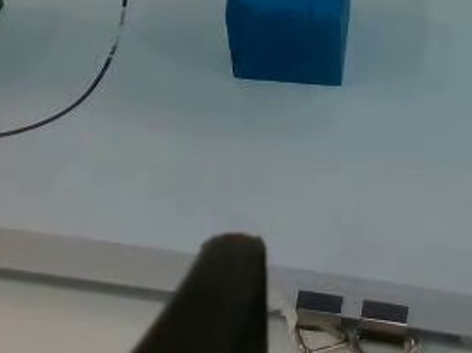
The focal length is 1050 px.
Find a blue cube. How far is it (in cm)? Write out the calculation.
Location: (288, 2)
Opposite edges: (228, 1), (348, 10)
Span in the image = √((348 − 228)² + (10 − 1)²) = 120 px
True span ≈ 5.0 cm
Distance from the camera = focal length × true span ÷ span in the image = 1050 × 5.0 ÷ 120 = 43.8 cm
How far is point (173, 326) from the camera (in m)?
0.093
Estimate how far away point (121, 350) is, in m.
0.396
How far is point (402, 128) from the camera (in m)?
0.452
